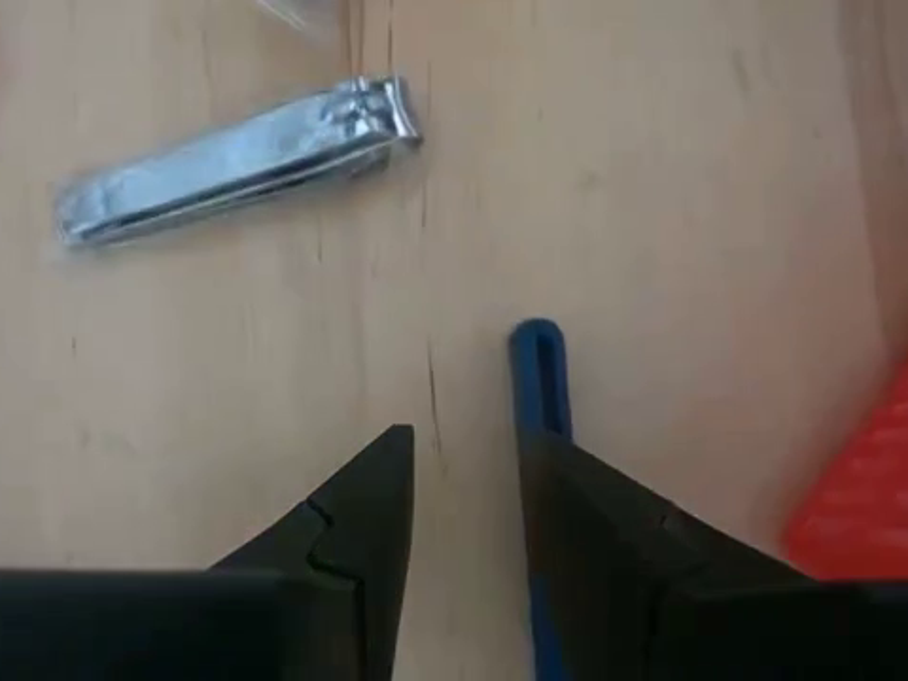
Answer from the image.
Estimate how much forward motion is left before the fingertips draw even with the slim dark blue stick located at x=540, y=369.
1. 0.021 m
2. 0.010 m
1
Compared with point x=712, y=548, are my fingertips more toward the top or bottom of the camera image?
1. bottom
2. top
2
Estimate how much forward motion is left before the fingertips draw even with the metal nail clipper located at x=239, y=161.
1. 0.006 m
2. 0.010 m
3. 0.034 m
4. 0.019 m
3
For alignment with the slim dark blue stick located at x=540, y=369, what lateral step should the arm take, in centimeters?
1.4 cm right
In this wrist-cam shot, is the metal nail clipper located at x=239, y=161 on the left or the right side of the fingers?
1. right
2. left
2
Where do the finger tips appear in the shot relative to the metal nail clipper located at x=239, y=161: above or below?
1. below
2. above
1
